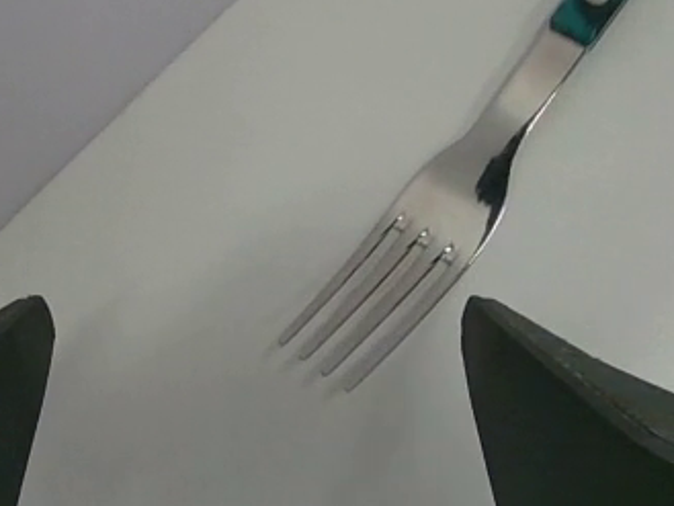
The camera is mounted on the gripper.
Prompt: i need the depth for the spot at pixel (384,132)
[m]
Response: 0.211 m

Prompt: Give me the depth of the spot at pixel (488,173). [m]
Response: 0.202 m

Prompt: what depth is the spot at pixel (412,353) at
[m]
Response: 0.198 m

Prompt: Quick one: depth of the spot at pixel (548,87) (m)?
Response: 0.204 m

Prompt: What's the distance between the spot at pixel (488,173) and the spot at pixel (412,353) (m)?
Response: 0.048 m

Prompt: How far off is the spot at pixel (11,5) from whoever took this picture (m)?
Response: 0.197 m

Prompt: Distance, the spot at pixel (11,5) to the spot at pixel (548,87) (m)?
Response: 0.138 m

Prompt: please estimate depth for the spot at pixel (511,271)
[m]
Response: 0.198 m

